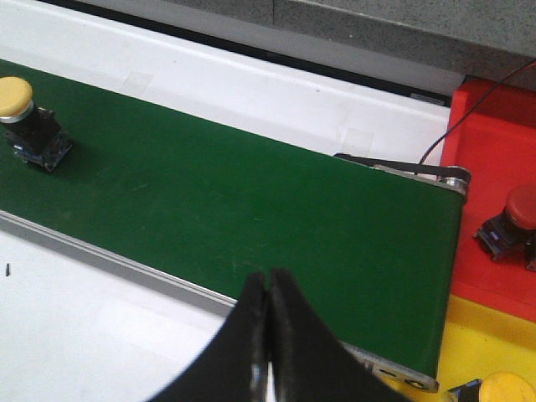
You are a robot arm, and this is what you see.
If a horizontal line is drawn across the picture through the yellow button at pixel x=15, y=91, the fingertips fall below it.
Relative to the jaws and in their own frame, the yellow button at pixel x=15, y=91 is 18.7 centimeters left, 3.2 centimeters up and 21.0 centimeters forward.
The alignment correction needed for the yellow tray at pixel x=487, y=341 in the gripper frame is 17.8 centimeters right and 16.4 centimeters down.
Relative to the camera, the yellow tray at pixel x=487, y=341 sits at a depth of 34.2 centimeters.
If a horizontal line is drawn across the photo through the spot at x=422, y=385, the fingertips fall above it.
